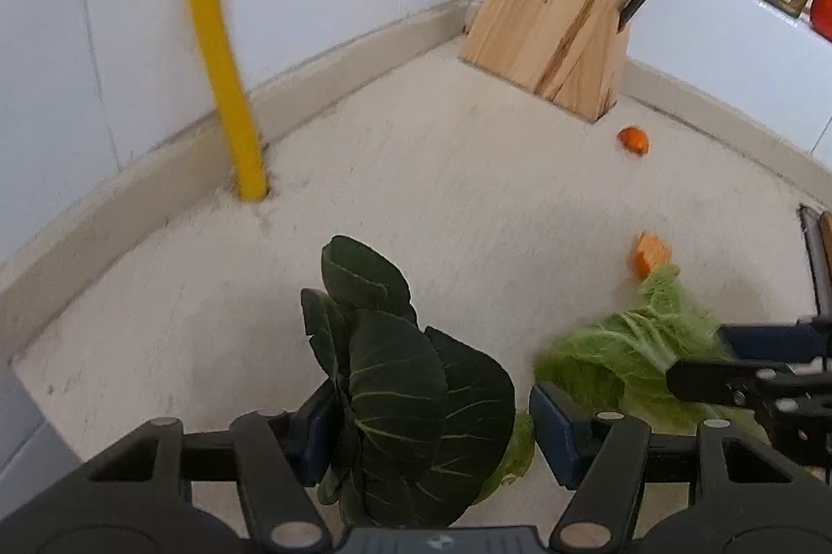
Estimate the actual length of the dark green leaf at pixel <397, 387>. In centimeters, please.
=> ~3.8 centimeters
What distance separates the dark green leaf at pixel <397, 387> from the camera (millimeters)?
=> ~117 millimeters
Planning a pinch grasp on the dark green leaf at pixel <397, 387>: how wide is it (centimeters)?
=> ~2.4 centimeters
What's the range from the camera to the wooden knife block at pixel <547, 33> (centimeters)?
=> ~40.4 centimeters
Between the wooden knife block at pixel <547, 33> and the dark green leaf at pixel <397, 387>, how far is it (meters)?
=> ~0.396 meters
